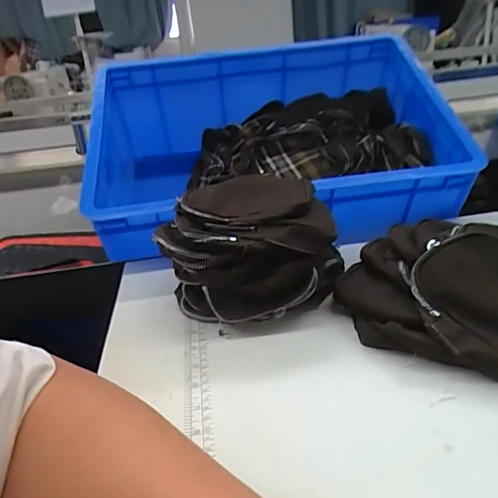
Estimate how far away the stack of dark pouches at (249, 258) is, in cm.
49.3
